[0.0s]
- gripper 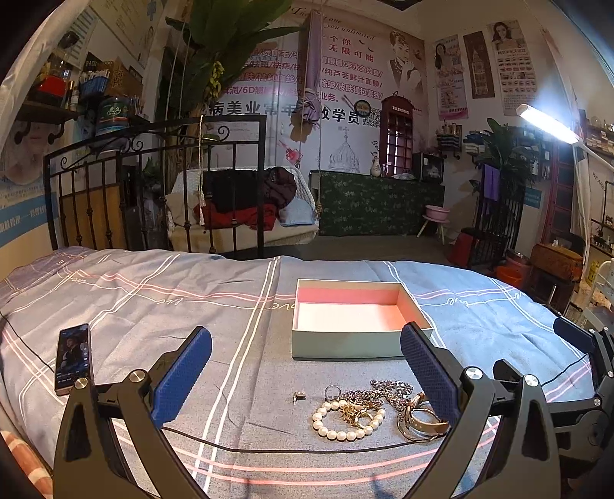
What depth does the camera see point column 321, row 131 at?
Looks like 2.648 m.
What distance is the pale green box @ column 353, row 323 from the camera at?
Its depth is about 0.383 m.
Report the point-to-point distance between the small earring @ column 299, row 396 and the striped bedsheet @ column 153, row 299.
It's about 0.369 m.
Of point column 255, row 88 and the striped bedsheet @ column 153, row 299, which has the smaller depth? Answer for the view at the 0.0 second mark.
Should be the striped bedsheet @ column 153, row 299.
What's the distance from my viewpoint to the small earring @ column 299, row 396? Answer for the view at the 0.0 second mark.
I'd estimate 0.235 m.
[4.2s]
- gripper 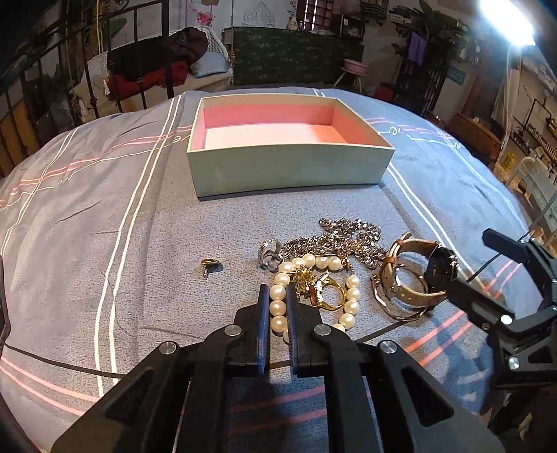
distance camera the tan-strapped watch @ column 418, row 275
Maybe 0.147 m.
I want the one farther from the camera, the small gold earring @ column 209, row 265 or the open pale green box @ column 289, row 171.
The open pale green box lies farther out.
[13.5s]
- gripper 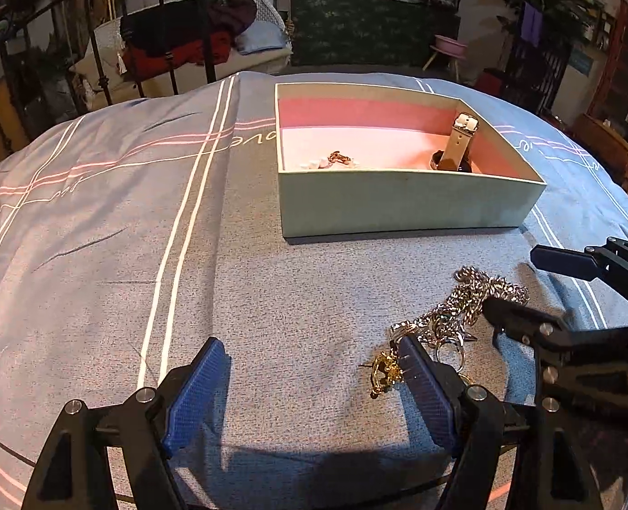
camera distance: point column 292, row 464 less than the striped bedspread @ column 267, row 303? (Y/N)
Y
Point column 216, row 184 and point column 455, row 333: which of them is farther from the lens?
Point column 216, row 184 is deeper.
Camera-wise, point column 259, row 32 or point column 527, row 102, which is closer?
Pretty sure it's point column 259, row 32.
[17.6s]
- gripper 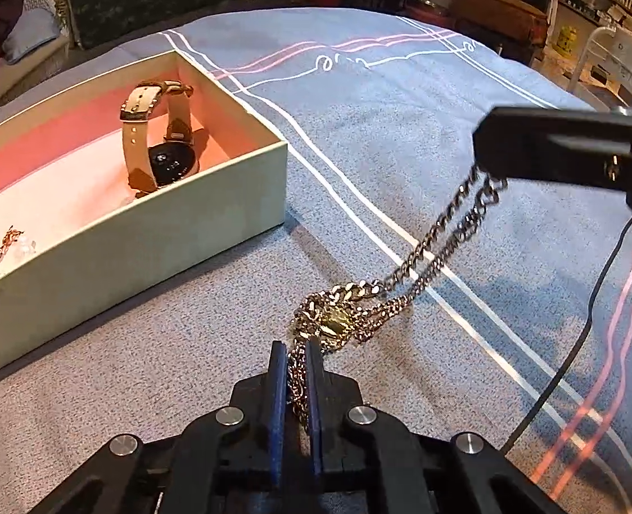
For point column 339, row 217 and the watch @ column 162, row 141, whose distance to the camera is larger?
Looks like the watch @ column 162, row 141.
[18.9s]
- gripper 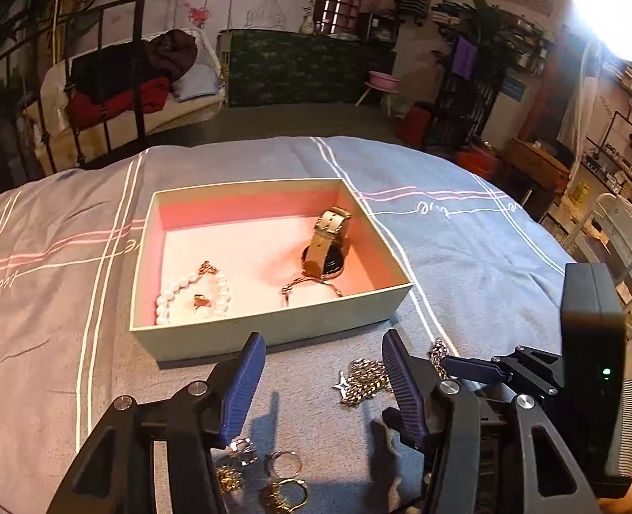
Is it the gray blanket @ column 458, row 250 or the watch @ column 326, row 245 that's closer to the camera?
The closer one is the watch.
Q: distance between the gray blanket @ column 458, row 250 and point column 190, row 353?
My estimate is 0.308 m.
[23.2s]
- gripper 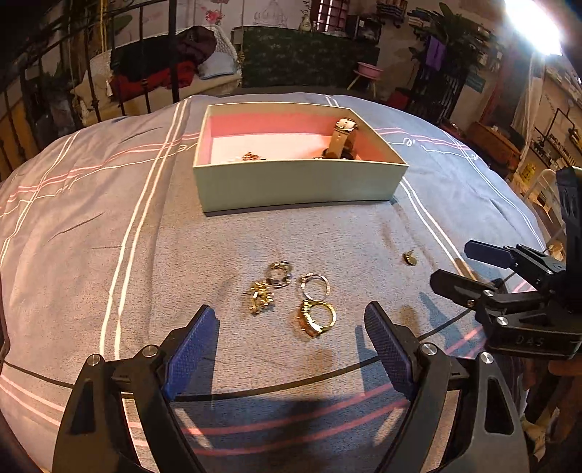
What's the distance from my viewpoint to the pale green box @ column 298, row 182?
Looks like 0.184 m.
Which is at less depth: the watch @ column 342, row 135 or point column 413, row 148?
Looks like the watch @ column 342, row 135.
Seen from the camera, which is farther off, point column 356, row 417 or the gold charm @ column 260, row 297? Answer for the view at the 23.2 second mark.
the gold charm @ column 260, row 297
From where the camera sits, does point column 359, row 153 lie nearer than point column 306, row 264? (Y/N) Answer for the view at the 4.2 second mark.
N
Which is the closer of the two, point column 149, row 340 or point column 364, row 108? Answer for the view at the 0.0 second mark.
Should be point column 149, row 340.
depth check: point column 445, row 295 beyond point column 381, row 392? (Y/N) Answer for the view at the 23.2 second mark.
Y
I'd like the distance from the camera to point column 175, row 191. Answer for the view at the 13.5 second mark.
The camera is 0.215 m from point column 175, row 191.
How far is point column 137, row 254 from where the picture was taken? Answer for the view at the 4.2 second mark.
0.147 m from the camera.
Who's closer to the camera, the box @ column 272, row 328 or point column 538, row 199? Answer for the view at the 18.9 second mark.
The box @ column 272, row 328, by the look of it.
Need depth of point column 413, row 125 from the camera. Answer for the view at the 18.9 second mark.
I'd estimate 1.849 m.
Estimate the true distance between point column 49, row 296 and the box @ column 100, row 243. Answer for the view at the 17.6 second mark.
Around 0.032 m.
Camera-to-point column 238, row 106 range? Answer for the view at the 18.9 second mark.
The depth is 2.062 m.
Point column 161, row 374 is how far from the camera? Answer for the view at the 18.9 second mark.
Somewhere near 0.160 m.
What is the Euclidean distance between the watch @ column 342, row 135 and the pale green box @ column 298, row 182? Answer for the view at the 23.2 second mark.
roughly 0.091 m
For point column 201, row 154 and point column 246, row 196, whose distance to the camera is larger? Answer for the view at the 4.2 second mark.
point column 246, row 196
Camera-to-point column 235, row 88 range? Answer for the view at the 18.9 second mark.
Depth: 1.923 m.
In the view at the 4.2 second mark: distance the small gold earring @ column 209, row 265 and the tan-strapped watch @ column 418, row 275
Roughly 0.164 m in a straight line.
